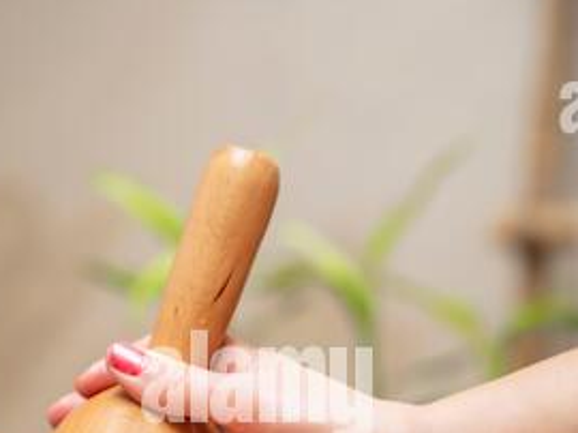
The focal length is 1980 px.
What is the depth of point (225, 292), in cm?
75.8
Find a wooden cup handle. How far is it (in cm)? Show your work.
Pixel: (217, 249)
Edges: (178, 352), (251, 151)
Size in pixels = √((251 − 178)² + (352 − 151)²) = 214 px
Actual size ≈ 8.1 cm
Distance from the camera = focal length × actual size ÷ size in pixels = 1980 × 8.1 ÷ 214 = 74.9 cm
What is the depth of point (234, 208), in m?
0.751
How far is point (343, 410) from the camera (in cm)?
78.8
